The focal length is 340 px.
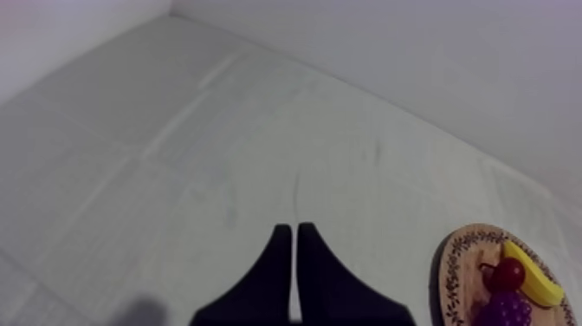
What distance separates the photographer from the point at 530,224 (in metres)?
0.51

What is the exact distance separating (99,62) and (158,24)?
21.3 centimetres

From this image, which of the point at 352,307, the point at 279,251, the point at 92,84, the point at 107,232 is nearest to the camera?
the point at 352,307

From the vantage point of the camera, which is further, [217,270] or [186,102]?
[186,102]

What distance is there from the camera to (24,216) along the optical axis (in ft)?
0.89

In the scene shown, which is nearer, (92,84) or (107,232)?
(107,232)

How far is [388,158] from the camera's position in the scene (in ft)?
1.69

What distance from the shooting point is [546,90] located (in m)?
0.54

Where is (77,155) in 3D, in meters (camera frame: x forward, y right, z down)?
(0.352, -0.263, -0.012)

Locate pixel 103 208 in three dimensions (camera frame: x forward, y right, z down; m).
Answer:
(0.314, -0.199, 0.045)

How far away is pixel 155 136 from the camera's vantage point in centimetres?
41.2

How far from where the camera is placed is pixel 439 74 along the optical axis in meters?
0.61

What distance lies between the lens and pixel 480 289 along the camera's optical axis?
1.146 feet

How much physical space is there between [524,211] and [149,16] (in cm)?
88.4

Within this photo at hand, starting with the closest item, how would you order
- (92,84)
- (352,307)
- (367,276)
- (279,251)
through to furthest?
(352,307)
(279,251)
(367,276)
(92,84)

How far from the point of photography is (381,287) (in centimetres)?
33.2

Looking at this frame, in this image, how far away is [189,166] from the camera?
0.39 m

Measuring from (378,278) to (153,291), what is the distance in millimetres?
230

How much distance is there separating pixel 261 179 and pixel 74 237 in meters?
0.23

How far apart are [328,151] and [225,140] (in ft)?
0.49

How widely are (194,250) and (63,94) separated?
33.9cm

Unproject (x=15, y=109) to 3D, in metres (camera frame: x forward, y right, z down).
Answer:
(0.365, -0.408, -0.083)

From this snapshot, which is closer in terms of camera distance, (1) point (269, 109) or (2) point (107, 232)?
(2) point (107, 232)
